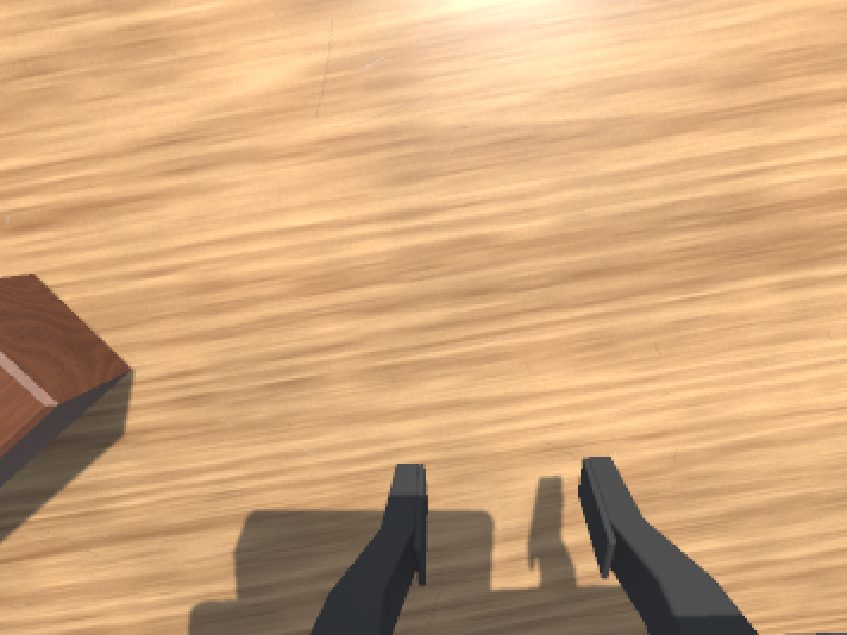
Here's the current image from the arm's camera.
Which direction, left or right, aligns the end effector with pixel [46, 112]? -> For pixel [46, 112], it's left.
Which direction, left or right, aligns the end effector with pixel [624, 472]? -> For pixel [624, 472], it's right.
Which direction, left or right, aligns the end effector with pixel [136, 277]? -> For pixel [136, 277], it's left.
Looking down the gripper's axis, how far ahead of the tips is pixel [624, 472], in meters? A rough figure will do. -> 0.02 m.
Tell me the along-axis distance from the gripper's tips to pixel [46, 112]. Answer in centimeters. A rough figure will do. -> Pixel [46, 112] is 5 cm ahead.
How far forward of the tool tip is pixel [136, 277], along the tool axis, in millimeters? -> 41 mm.
